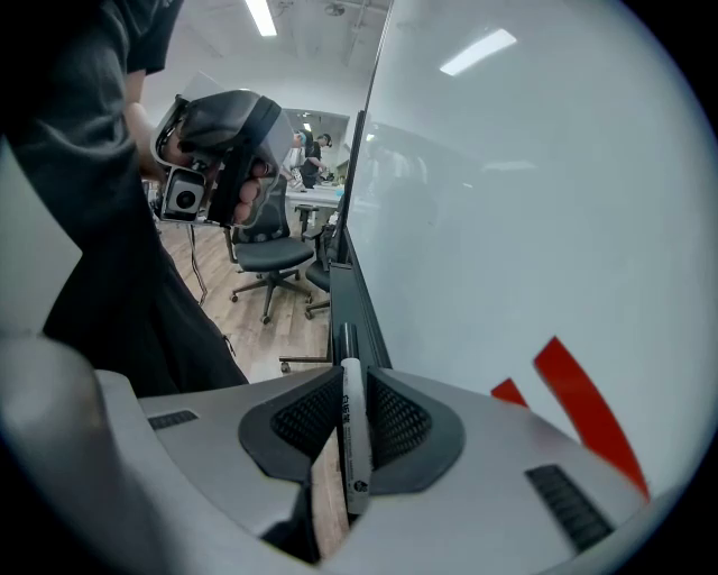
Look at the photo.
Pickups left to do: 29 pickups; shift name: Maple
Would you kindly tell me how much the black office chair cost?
I'm sorry, but I can't tell the chair's price from the photo.
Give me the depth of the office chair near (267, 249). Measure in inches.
42.4
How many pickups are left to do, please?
29 pickups
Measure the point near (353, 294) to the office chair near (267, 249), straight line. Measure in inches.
43.2
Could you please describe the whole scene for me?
This is a wide-angle view of an indoor workspace, with a gripper in the foreground around a marker and a large glossy white board on the right. On the left, someone in dark clothes holds a device with a camera on it. Office chairs and other people can be seen in the background.
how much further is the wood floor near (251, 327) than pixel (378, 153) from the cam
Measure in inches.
33.9
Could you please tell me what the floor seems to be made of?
The floor seems to be made of wood or a wood-look material.
